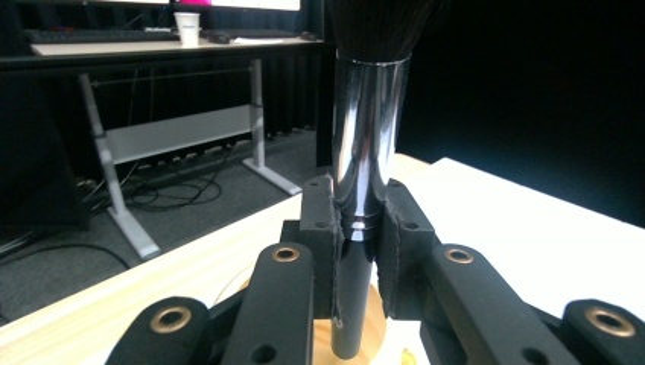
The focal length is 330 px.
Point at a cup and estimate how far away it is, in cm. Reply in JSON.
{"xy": [186, 19], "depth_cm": 99.6}
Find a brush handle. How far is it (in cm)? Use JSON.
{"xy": [370, 82], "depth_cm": 6.7}
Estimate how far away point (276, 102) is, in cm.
207.0
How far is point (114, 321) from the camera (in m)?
0.289
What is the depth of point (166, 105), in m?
1.485
